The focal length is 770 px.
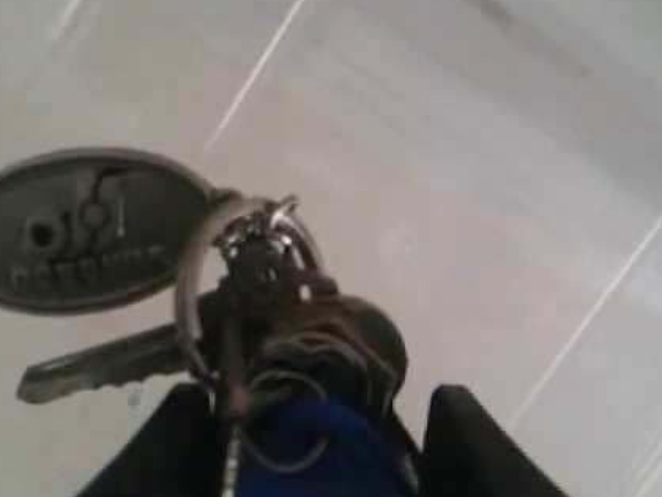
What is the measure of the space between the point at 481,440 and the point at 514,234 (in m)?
0.140

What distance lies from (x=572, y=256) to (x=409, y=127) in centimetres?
6.4

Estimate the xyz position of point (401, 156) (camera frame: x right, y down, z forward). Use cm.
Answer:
(2.0, -2.6, 22.2)

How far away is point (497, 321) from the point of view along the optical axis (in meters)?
0.239

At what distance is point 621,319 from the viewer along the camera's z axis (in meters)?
0.240

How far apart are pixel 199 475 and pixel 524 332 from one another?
0.510ft

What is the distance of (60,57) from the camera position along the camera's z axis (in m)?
0.208

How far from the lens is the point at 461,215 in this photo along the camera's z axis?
22.8cm

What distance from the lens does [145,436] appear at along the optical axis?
0.098 meters

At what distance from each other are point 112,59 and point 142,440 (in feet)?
0.459

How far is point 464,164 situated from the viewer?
224 mm

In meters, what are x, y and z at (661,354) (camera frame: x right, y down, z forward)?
(0.102, 0.033, 0.243)

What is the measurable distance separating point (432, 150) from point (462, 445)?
0.135 metres

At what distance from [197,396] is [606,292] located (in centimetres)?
16.4

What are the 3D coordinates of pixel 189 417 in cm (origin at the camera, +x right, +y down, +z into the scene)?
(-1.9, 2.2, 10.4)

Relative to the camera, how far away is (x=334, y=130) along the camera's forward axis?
21.7 centimetres

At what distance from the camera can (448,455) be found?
0.101 meters

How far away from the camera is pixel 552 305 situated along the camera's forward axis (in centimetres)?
23.9
